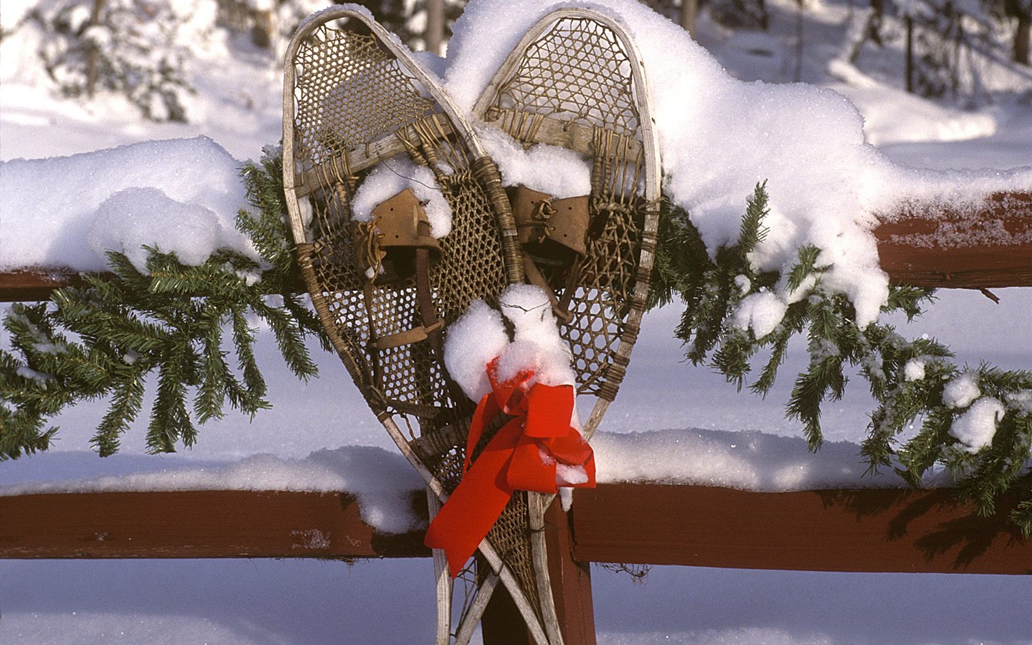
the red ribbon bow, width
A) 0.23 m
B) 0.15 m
A
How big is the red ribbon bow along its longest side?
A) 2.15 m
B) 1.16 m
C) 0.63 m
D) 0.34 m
D
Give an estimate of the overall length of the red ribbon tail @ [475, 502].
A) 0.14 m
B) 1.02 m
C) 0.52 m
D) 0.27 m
D
